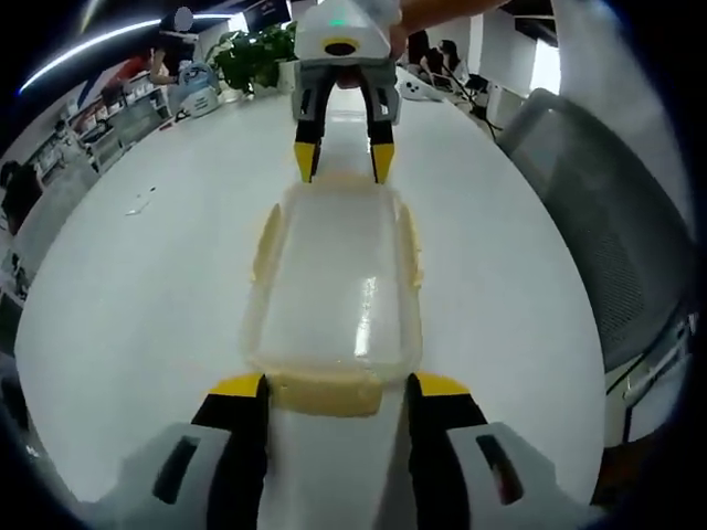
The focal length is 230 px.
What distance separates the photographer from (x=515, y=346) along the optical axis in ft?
0.415

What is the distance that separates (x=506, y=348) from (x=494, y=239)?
104 mm

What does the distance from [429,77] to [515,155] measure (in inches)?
114.31

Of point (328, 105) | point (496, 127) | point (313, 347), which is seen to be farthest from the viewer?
point (496, 127)

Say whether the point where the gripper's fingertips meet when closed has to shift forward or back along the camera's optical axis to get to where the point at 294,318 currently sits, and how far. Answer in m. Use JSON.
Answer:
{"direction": "forward", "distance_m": 0.021}

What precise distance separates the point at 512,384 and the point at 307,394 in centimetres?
13.0

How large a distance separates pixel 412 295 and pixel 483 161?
0.265m

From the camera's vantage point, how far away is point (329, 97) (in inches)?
18.98

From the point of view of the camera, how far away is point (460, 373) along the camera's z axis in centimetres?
12.1

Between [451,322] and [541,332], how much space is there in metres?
0.085

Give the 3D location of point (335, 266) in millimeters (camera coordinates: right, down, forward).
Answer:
(-9, -1, 168)

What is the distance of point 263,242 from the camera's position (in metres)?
0.184

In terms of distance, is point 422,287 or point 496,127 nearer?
point 422,287

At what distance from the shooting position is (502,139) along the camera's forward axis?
33.3 cm

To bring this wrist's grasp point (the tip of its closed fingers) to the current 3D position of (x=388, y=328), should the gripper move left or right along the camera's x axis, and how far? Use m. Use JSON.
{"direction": "right", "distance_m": 0.028}

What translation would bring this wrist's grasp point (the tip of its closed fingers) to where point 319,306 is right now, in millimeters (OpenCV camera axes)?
(-15, -25, 26)

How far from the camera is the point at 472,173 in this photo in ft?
0.823

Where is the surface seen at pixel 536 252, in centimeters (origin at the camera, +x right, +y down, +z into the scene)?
(18.8, -1.5, 17.6)

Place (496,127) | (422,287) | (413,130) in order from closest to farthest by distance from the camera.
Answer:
1. (422,287)
2. (413,130)
3. (496,127)

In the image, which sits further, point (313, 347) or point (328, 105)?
point (328, 105)

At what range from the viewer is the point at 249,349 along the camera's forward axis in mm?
132

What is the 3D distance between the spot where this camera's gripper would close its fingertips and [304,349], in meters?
0.025

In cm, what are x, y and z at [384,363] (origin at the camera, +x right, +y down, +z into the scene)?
(2.2, 5.6, 12.7)

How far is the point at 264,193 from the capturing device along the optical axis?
0.743ft

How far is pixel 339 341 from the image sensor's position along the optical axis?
136 millimetres

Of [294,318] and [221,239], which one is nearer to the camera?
[294,318]

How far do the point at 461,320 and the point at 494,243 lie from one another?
90mm
